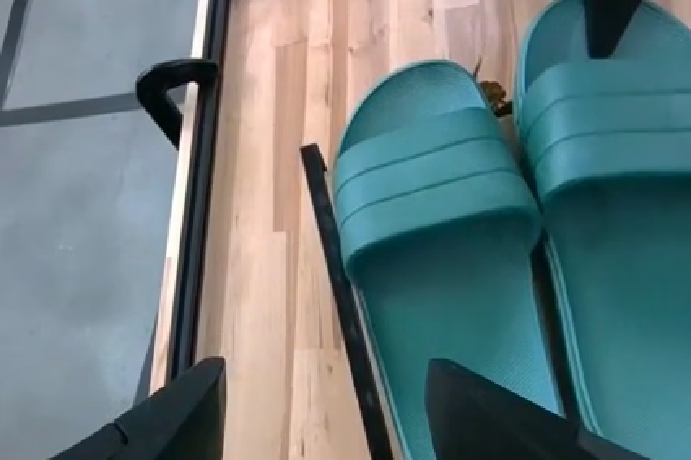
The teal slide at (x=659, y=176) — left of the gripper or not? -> No
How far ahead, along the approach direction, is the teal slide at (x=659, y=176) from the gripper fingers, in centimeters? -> 14.7 centimeters
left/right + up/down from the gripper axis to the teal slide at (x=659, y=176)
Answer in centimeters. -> Right 16.0 centimeters / up 2.4 centimeters
